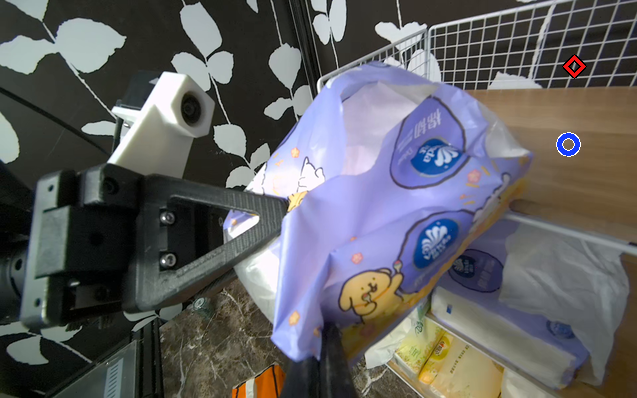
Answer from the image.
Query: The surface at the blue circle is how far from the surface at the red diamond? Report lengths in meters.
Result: roughly 0.231 meters
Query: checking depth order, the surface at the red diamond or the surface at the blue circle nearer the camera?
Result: The surface at the blue circle is the nearer one.
